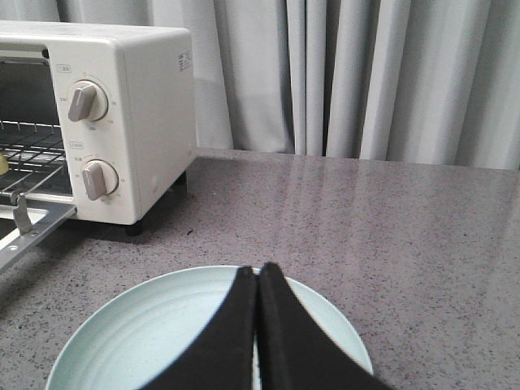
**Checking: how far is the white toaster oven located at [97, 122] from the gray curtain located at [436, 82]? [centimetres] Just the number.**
53.1

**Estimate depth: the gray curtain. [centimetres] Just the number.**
65.0

